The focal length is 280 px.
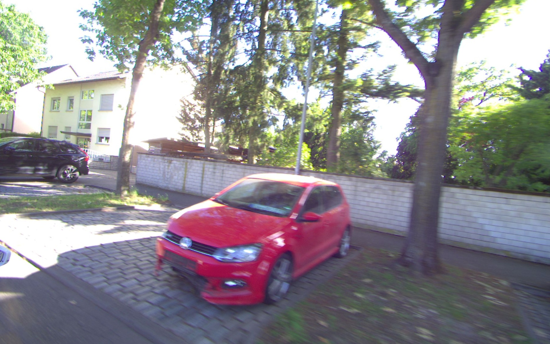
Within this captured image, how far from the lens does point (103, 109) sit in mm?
24348

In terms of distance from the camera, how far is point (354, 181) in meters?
8.09

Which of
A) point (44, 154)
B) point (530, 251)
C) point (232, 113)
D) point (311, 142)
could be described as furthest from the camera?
point (311, 142)

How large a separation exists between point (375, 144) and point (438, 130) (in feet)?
12.6

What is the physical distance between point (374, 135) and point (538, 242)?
4324mm

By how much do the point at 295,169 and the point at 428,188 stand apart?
16.5 feet

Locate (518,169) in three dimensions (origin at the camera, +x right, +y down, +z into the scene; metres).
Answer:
(5.51, -0.22, 6.43)

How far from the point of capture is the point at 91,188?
37.7ft

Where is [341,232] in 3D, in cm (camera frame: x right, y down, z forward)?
(119, 93, 513)

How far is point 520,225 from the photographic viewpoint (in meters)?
6.21

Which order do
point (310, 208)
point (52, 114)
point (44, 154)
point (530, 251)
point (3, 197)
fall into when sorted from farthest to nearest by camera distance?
point (52, 114) > point (44, 154) > point (3, 197) > point (530, 251) > point (310, 208)

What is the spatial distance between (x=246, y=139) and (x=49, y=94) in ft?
90.1

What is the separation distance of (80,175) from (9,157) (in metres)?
2.44

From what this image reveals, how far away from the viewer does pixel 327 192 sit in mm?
4722

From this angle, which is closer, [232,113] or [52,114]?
[232,113]

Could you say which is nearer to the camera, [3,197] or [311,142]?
[3,197]

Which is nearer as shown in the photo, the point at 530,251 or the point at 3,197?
the point at 530,251

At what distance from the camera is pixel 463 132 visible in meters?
7.42

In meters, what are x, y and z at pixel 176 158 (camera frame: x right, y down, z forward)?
(-4.23, -0.89, 11.99)

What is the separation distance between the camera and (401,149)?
18.4 metres

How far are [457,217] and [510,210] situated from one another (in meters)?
1.02

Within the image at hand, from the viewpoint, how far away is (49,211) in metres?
6.43

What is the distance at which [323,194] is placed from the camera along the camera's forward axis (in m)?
4.60
